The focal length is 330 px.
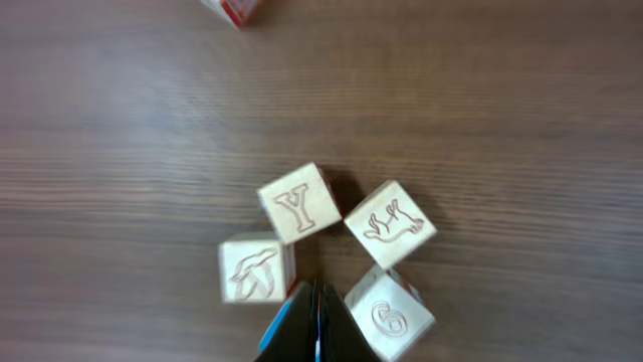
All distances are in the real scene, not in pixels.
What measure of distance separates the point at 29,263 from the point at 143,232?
0.267ft

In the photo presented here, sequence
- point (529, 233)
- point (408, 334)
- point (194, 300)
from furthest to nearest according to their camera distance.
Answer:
point (194, 300), point (529, 233), point (408, 334)

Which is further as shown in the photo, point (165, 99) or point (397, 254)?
point (165, 99)

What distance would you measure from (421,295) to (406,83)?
0.114 meters

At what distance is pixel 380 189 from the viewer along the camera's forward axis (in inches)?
5.89

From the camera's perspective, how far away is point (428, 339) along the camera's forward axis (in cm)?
17.5

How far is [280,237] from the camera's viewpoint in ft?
0.504

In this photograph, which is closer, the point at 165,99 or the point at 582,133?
the point at 582,133

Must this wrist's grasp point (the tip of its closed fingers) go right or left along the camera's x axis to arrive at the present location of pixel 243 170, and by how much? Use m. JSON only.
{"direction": "left", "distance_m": 0.043}

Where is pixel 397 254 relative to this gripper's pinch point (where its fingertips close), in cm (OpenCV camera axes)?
(3.6, -0.1, 5.2)

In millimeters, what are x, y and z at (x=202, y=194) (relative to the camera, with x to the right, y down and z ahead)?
(-68, 9, 191)

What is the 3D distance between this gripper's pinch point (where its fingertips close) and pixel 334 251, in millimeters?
87

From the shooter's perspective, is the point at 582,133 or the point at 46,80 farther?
the point at 46,80

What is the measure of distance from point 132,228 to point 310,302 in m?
0.160

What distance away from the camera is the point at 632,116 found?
16.3 centimetres

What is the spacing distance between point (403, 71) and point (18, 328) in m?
0.283

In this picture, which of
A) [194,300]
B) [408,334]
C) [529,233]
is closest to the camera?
[408,334]

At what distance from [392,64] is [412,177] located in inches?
2.45

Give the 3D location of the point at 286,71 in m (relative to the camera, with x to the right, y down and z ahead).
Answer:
(-0.018, -0.061, 0.184)

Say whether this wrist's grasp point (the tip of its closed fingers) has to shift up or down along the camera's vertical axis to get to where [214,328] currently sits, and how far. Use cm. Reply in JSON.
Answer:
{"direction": "down", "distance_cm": 5.2}

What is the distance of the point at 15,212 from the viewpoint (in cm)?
20.6

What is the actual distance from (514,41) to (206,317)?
22.9 centimetres

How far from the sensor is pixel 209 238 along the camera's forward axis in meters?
0.190

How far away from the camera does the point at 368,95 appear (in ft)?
0.586

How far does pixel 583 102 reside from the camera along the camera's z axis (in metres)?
0.166

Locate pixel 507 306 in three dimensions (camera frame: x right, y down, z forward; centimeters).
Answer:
(10.0, 6.6, 17.0)

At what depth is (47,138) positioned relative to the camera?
0.667 ft
